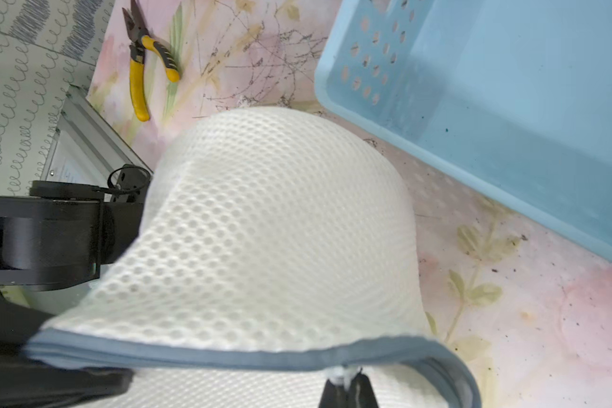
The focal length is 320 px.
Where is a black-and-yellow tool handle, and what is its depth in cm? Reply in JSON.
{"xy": [137, 53], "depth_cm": 40.8}
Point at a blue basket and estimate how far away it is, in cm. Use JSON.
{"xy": [583, 69], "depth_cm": 20.2}
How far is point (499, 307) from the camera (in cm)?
22.6
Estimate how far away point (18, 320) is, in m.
0.093
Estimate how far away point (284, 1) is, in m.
0.315
